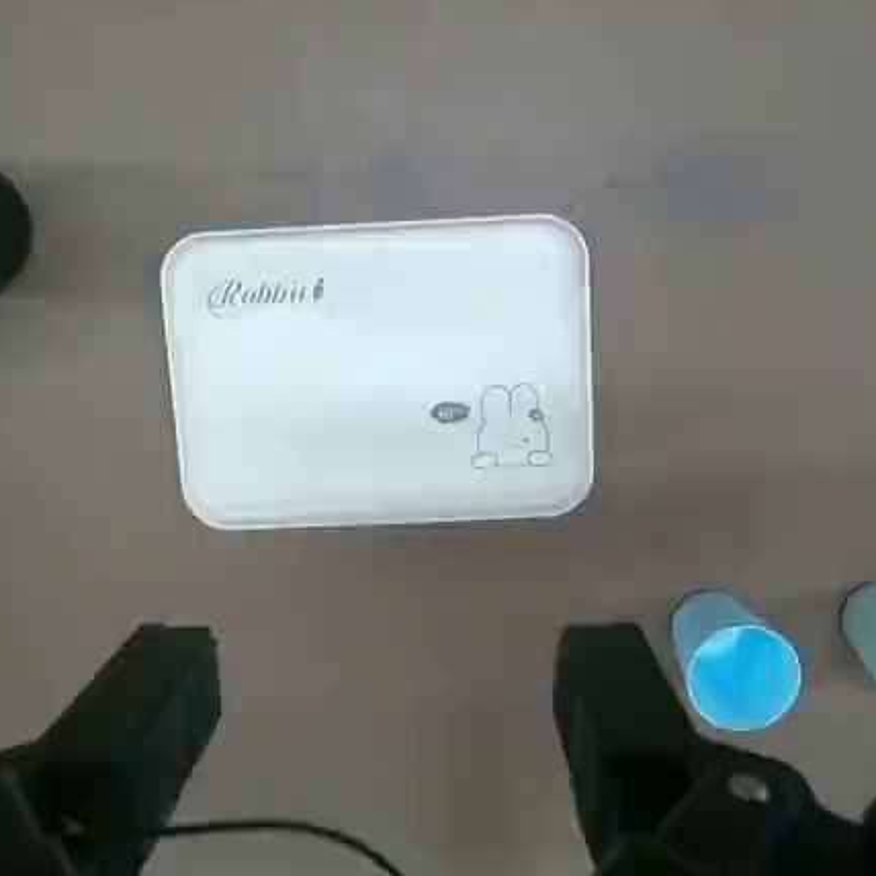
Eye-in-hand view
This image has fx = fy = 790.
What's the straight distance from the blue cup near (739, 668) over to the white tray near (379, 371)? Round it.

approx 0.33m

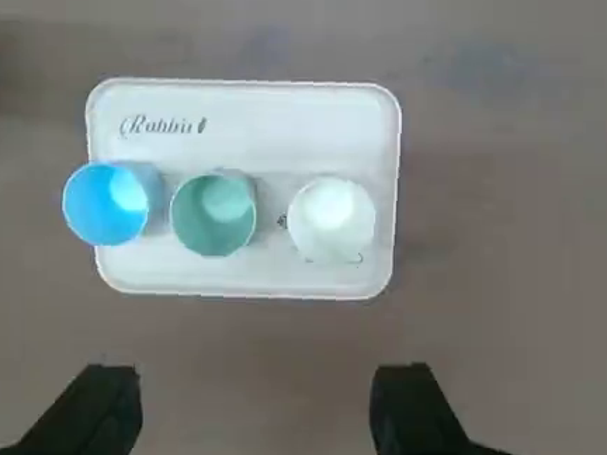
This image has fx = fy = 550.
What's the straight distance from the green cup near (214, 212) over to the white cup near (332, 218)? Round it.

approx 0.12m

